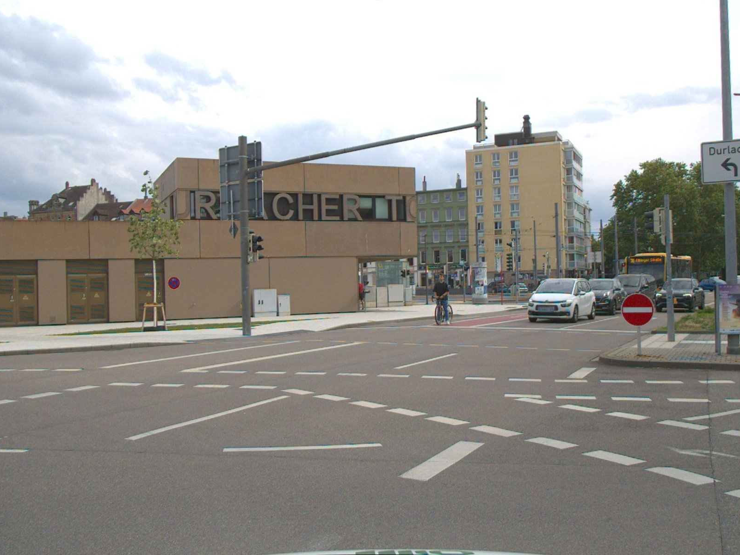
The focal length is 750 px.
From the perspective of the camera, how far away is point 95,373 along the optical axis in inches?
506

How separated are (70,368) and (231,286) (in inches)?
921

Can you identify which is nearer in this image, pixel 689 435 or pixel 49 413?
pixel 689 435

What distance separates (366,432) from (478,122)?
14610mm

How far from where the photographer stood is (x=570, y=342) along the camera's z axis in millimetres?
18463

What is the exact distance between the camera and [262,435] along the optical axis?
749 centimetres

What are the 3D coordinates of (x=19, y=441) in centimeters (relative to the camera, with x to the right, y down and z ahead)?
(-340, 152, 729)

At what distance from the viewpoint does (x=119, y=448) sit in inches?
276

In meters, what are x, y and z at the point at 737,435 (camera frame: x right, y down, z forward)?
(3.57, 1.46, 7.23)

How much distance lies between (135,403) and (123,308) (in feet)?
88.9

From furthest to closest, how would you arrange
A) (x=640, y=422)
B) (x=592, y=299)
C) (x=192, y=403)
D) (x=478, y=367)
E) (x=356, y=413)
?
(x=592, y=299) > (x=478, y=367) > (x=192, y=403) > (x=356, y=413) > (x=640, y=422)

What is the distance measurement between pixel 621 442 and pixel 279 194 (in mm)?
32571

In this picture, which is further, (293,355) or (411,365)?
(293,355)

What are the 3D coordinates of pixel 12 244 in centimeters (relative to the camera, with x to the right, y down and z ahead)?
(-1583, -137, 3315)

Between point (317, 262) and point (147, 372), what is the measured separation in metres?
26.2

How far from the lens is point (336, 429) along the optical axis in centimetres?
776

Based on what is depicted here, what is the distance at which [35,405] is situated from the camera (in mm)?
9407

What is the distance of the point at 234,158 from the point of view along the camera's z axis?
82.7ft

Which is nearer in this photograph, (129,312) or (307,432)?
(307,432)

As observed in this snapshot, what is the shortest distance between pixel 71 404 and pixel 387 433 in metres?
4.36

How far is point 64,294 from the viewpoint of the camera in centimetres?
3415

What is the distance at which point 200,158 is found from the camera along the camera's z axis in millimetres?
36686

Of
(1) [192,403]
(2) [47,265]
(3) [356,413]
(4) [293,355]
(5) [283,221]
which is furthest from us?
(5) [283,221]
